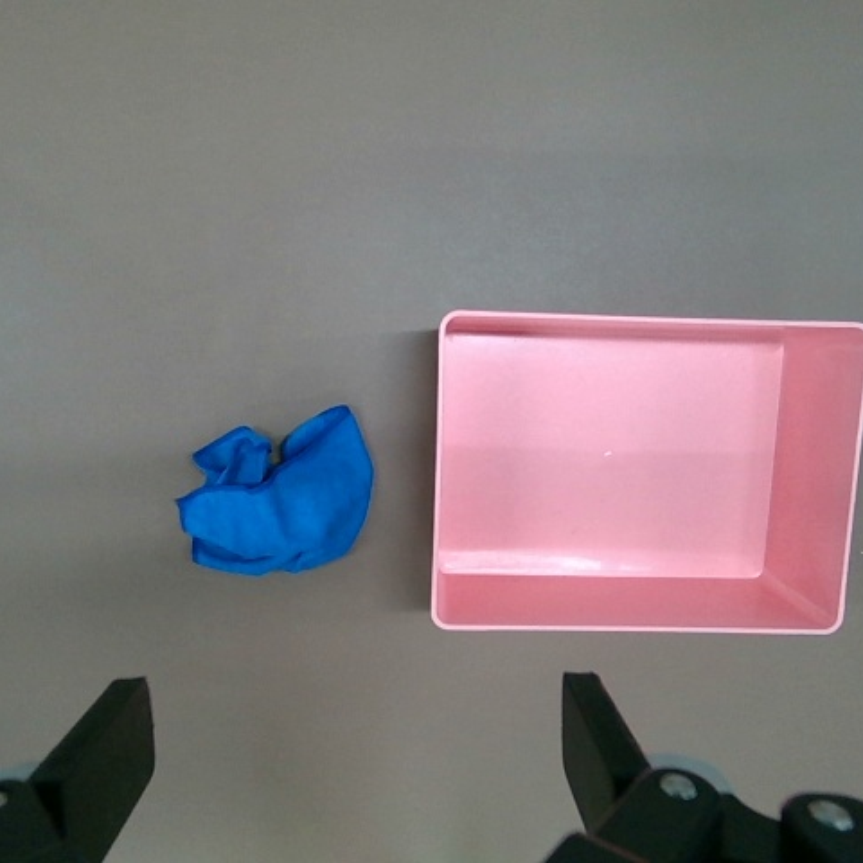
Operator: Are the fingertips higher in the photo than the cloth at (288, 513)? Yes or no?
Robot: no
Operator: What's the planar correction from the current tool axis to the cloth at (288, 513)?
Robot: left by 8.1 centimetres, then down by 5.4 centimetres
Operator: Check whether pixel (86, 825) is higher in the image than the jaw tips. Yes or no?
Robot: no
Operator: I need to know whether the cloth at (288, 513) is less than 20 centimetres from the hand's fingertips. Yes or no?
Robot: no
